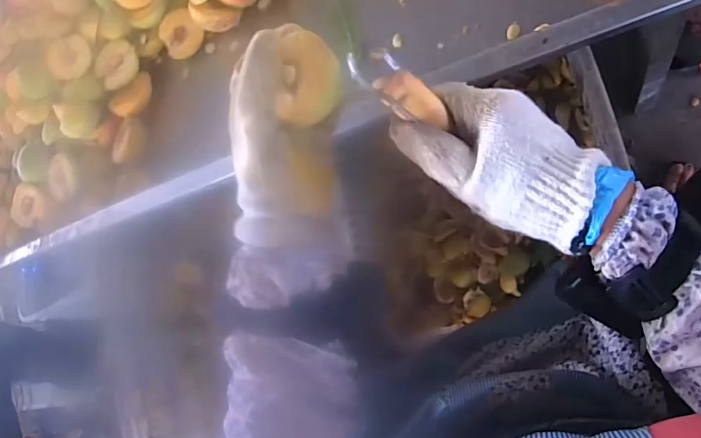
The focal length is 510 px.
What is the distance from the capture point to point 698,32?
46.6 centimetres

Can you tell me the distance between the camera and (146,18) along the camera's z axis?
1.725 ft

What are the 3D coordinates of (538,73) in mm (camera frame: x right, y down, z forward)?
(252, -190, 622)

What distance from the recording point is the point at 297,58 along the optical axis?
307 millimetres

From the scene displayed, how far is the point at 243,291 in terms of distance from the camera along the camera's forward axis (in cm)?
32.0

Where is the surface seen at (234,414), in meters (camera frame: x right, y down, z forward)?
(-0.078, 0.134, 0.317)

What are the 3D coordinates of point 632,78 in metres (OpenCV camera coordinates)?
(0.368, -0.173, 0.563)

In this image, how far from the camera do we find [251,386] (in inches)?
12.36

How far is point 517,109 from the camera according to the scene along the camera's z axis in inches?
10.64

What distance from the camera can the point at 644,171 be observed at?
0.634 m

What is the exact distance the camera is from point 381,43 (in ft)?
1.450

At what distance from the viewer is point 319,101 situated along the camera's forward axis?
309 millimetres
